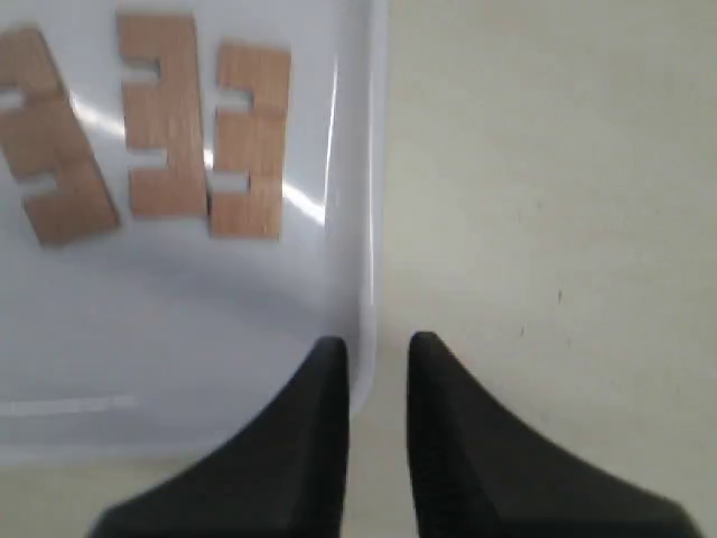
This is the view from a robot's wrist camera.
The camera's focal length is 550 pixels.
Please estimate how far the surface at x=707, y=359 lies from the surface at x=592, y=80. 151 mm
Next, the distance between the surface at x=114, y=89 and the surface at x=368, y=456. 175 mm
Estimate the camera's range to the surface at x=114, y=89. 199 mm
